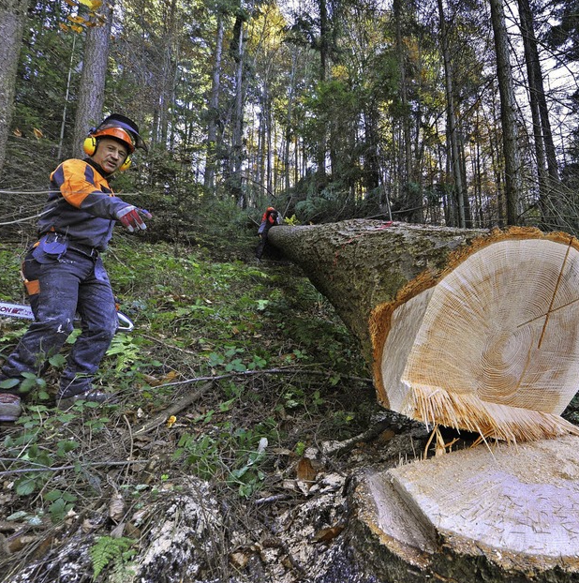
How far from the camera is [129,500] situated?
1.53 meters

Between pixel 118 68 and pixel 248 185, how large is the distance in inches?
203

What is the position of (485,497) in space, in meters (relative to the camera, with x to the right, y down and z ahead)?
(0.69, 0.73, 1.15)

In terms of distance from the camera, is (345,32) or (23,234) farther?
(345,32)

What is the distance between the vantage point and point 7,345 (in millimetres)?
2697

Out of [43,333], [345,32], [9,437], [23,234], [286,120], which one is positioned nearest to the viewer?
[9,437]

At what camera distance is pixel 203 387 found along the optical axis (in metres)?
2.61

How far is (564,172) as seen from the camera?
4.89 m

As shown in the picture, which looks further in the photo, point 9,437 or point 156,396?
point 156,396

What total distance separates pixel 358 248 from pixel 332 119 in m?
7.79

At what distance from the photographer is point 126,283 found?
4326 mm

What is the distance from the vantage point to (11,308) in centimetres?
262

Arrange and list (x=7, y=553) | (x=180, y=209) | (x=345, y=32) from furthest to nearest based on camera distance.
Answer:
(x=345, y=32) > (x=180, y=209) > (x=7, y=553)

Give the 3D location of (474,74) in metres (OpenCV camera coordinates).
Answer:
(3.96, -4.65, 7.01)

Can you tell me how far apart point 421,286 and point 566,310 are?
764 mm

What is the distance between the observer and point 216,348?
3.22 m

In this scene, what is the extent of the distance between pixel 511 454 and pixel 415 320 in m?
0.69

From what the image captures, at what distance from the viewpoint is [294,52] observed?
2182 cm

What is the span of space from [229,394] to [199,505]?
1125 millimetres

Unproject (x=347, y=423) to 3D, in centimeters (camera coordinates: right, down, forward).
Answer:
(39, 89, 221)

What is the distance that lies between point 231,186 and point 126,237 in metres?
6.38

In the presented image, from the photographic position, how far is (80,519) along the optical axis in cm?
141

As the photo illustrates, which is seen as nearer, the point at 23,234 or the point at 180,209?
the point at 23,234
